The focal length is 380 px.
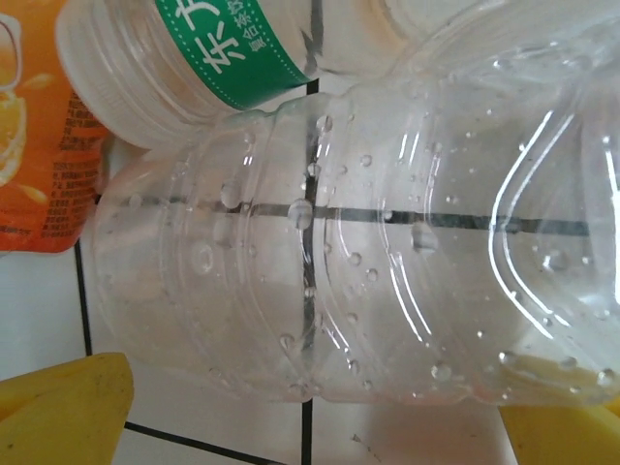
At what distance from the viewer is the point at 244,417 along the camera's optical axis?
14.7 centimetres

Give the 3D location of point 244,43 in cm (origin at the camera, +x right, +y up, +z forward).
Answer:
(-1.3, 3.8, 7.5)

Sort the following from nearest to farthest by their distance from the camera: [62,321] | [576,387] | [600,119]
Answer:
1. [576,387]
2. [600,119]
3. [62,321]

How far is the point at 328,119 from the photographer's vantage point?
11.6cm

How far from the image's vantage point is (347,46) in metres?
0.110

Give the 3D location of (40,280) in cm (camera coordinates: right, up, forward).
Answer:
(-11.7, -2.0, 16.6)

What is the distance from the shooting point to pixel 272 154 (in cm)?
12.3

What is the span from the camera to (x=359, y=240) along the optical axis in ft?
0.390

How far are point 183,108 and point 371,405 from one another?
4.28 inches

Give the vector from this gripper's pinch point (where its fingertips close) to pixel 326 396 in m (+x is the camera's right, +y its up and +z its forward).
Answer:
(0.005, -0.023, 0.041)

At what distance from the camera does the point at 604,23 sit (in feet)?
0.300

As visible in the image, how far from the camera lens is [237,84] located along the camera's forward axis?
83 millimetres

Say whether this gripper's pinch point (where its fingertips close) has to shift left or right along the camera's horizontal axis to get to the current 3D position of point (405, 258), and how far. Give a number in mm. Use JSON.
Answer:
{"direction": "right", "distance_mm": 28}

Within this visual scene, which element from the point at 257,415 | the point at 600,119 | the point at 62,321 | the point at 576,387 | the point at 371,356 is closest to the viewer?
the point at 576,387

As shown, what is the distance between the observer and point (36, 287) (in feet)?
0.550

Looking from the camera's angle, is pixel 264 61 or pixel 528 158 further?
pixel 528 158

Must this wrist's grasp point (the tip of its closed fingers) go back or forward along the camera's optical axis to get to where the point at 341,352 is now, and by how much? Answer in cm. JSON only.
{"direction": "forward", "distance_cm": 3.5}

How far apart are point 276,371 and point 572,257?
100 mm

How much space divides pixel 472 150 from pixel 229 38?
0.070 m

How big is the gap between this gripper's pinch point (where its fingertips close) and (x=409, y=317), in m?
0.038

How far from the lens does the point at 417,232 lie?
0.113 m

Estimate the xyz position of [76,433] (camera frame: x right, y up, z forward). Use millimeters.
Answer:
(-45, -39, 74)

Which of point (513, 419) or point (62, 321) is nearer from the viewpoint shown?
point (513, 419)

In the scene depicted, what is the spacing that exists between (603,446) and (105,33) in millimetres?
116

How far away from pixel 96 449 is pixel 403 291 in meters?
0.087

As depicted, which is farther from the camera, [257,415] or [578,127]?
[257,415]

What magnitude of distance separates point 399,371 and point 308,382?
0.109 ft
